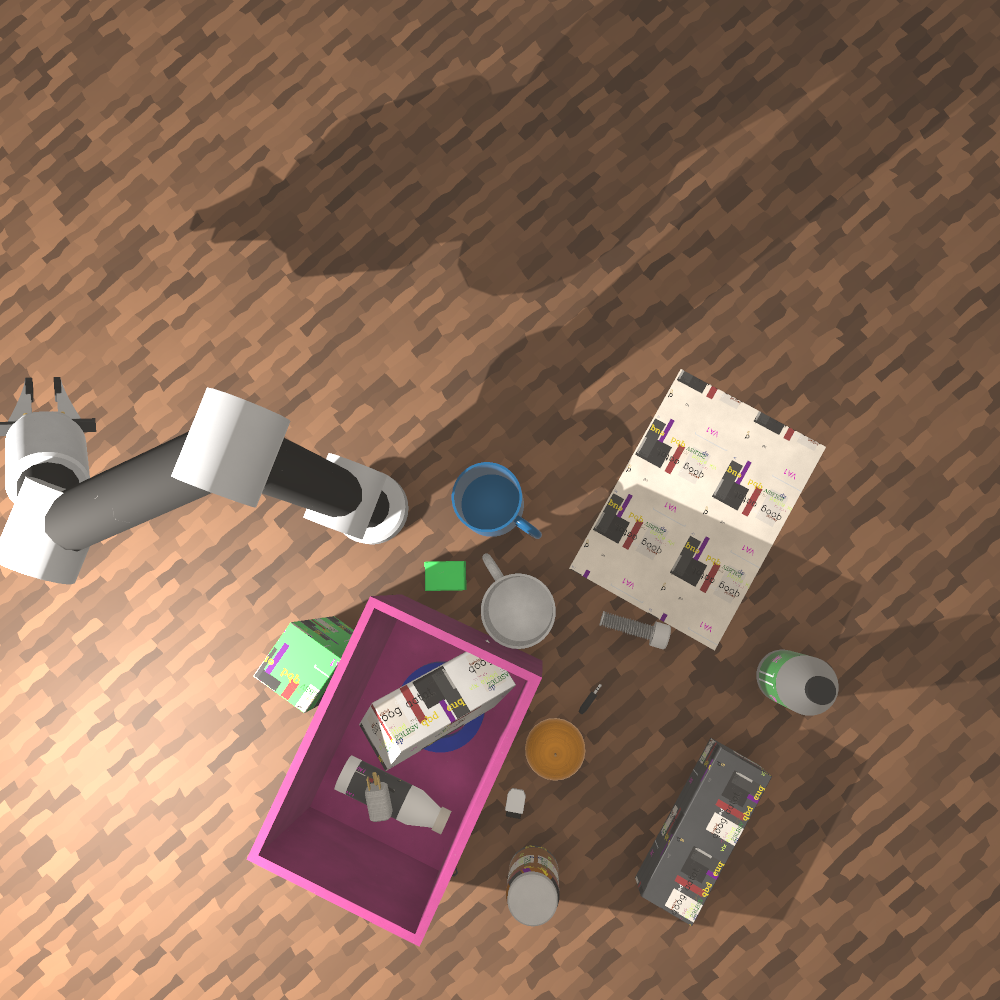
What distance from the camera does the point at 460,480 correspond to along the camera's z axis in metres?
1.137

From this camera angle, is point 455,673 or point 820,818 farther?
point 820,818

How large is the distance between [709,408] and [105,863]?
969mm

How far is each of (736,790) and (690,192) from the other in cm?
76.0

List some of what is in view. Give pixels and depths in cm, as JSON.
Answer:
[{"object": "plug", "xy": [515, 803], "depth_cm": 118.0}, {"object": "mug", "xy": [490, 501], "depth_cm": 122.1}]

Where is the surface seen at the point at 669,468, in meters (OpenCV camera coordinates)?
(0.218, -0.041, 1.217)

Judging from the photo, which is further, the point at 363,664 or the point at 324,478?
the point at 363,664

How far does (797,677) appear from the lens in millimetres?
1052

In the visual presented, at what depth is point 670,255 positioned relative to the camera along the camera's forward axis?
124.3cm

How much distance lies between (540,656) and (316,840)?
34.6cm

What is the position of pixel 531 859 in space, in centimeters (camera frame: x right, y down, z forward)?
(3.7, 42.5, 111.7)

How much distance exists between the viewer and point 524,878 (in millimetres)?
1065

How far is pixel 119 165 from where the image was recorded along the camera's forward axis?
129.1 cm

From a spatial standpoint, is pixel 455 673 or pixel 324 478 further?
pixel 455 673

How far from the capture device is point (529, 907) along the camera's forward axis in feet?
3.485

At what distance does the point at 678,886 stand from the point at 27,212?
121.4 centimetres

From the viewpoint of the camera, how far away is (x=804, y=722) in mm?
1181

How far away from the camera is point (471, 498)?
1222 millimetres
